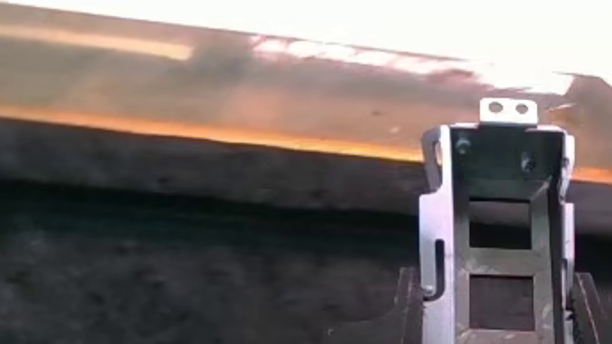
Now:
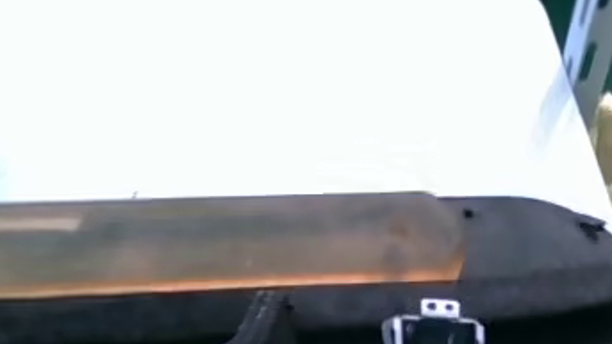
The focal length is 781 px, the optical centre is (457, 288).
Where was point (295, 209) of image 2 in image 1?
[447, 74]
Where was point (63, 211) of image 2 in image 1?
[175, 35]
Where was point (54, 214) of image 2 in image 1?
[164, 38]
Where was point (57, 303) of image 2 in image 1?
[167, 143]
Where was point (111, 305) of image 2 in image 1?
[230, 155]
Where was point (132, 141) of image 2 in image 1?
out of view
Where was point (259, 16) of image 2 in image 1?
out of view
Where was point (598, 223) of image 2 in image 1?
out of view
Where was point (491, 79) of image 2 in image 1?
out of view
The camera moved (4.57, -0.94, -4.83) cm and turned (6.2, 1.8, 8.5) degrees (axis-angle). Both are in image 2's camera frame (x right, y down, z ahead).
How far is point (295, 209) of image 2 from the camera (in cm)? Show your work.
Same point in image 1: (447, 74)
Lens distortion: small
Without the rotation = (447, 74) rotated by (-6.2, -1.8, -8.5) degrees = (398, 168)
Disparity in x = 398 - 295 = 103 px
Pixels from centre = 398 - 457 = -59 px
Depth = (focal length · move right - pixels from centre · move ahead) / disparity = (781 · 4.57 - (-59) · (-4.83)) / 103 = (3569.17 - 284.97) / 103 = 3284.2 / 103 = 31.9 cm
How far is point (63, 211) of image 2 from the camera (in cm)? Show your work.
Same point in image 1: (175, 35)
Lens distortion: small
Without the rotation = (175, 35) rotated by (-6.2, -1.8, -8.5) degrees = (127, 168)
Disparity in x = 127 - 63 = 64 px
Pixels from centre = 127 - 457 = -330 px
Depth = (focal length · move right - pixels from centre · move ahead) / disparity = (781 · 4.57 - (-330) · (-4.83)) / 64 = (3569.17 - 1593.9) / 64 = 1975.27 / 64 = 30.9 cm
